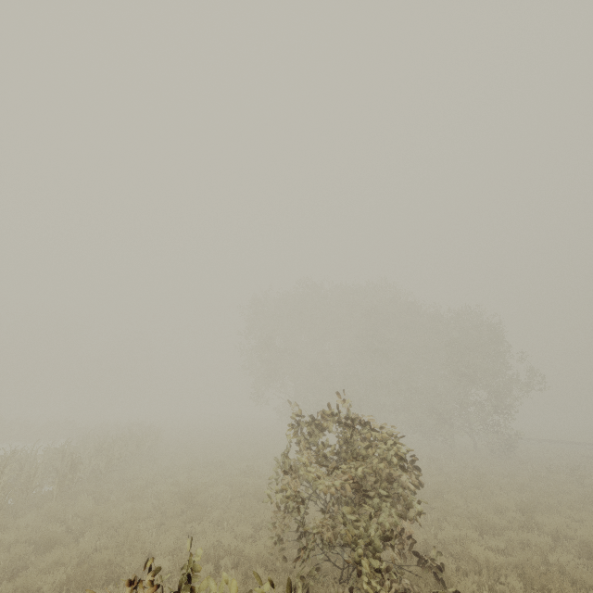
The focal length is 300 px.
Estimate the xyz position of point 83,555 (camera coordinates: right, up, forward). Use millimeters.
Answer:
(-4995, -6083, 6965)

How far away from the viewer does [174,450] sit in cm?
2100

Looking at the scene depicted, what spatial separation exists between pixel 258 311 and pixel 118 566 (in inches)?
1037

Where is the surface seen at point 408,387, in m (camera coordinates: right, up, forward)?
(9.62, -7.86, 25.55)

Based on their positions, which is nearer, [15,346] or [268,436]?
[268,436]

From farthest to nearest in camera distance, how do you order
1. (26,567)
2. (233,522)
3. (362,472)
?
(233,522) → (26,567) → (362,472)

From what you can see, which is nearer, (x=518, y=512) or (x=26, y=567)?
(x=26, y=567)

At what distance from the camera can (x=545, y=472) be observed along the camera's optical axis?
1745 cm

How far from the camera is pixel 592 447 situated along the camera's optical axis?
27984 millimetres

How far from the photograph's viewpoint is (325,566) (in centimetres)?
691

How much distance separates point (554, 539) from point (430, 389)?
63.6 feet

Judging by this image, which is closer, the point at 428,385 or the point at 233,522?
the point at 233,522

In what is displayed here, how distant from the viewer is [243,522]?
8.98m

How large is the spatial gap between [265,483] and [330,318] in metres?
22.3

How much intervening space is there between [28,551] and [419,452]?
72.1 ft

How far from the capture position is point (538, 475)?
50.1 feet

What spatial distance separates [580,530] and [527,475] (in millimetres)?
9706

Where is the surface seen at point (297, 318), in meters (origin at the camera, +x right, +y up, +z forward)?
(0.16, -2.54, 34.59)

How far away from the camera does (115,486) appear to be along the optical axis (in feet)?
40.0

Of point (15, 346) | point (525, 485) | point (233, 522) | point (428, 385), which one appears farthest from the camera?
point (15, 346)
